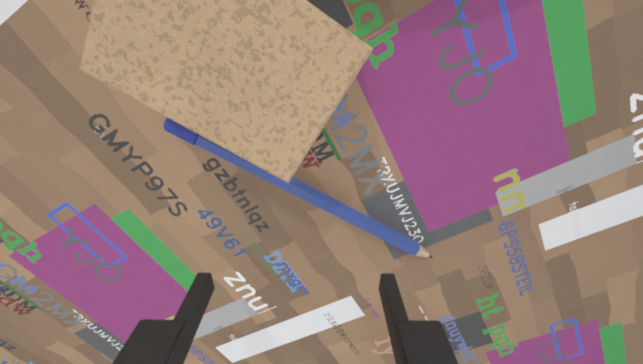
the pencil forward separation from fingertips along the approach axis - 1.7 centimeters
the pencil offset left or right of the jaws - Right by 0.3 centimeters
